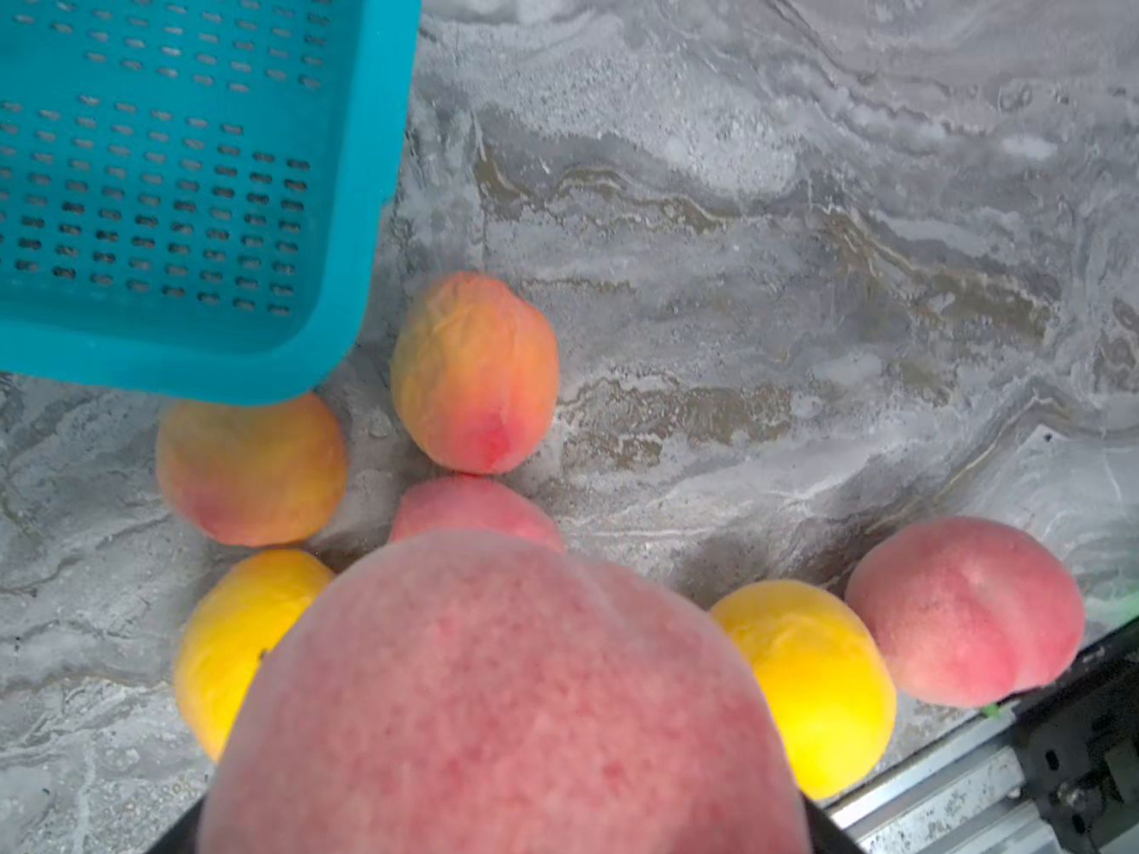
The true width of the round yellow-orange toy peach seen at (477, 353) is 6 cm.
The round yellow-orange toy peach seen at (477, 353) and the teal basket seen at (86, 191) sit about 19 cm from each other.
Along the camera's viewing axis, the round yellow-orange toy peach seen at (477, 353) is 20 cm out.
